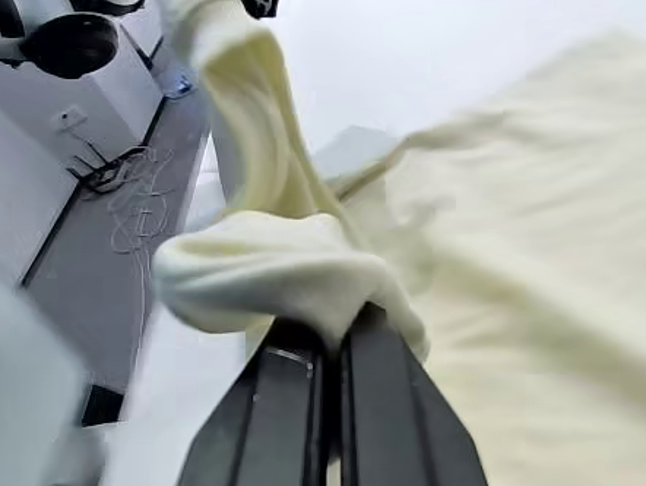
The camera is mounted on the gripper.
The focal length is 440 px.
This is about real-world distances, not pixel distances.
the spot at <132, 410> distance from the spot at <478, 365> = 8.6 in
distance camera to the spot at <437, 293> = 8.9 in
farther one between the spot at <633, 338> and the spot at <516, 179> = the spot at <516, 179>
range to the spot at <478, 365> = 7.5 in
distance from camera to the spot at <488, 322> = 7.9 in
distance camera to the spot at <200, 270> = 3.2 in
